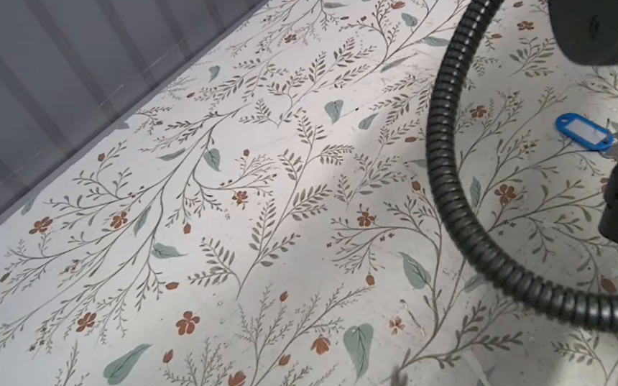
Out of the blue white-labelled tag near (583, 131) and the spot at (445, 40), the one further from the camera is the spot at (445, 40).
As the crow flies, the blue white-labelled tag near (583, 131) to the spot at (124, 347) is 37 centimetres.
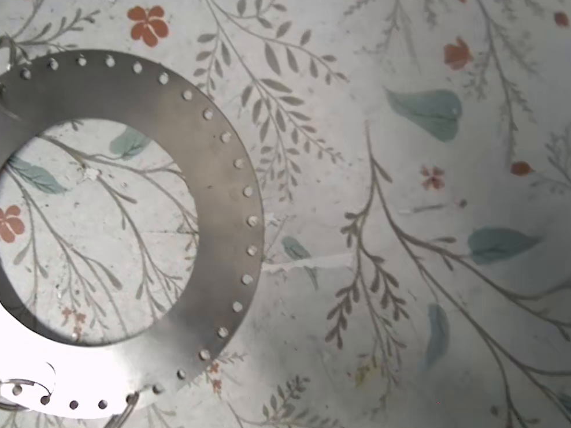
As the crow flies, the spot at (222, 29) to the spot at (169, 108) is 4 centimetres.
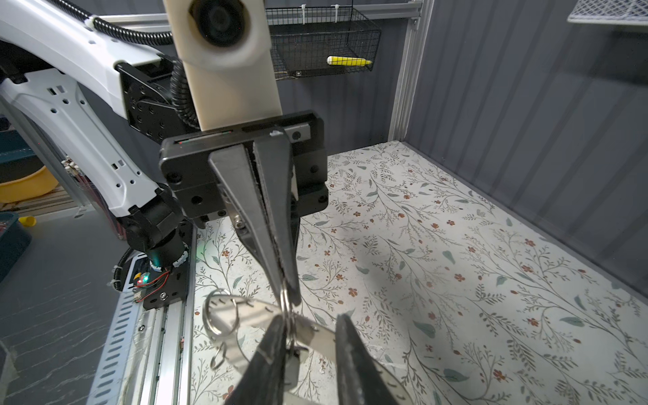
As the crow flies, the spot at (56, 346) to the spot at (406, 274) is 59 centimetres.
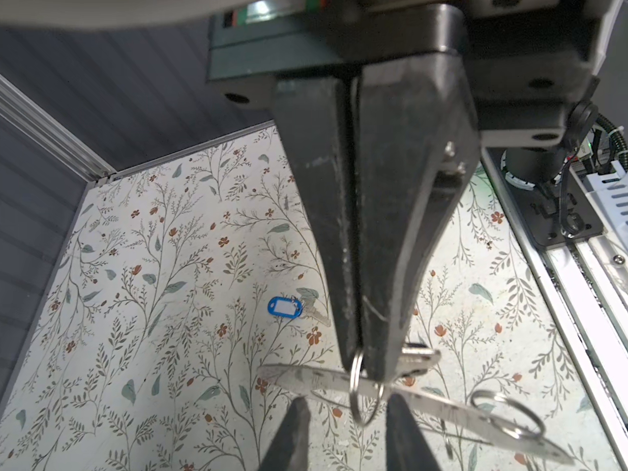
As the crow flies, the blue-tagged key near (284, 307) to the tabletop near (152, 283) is 23 centimetres.
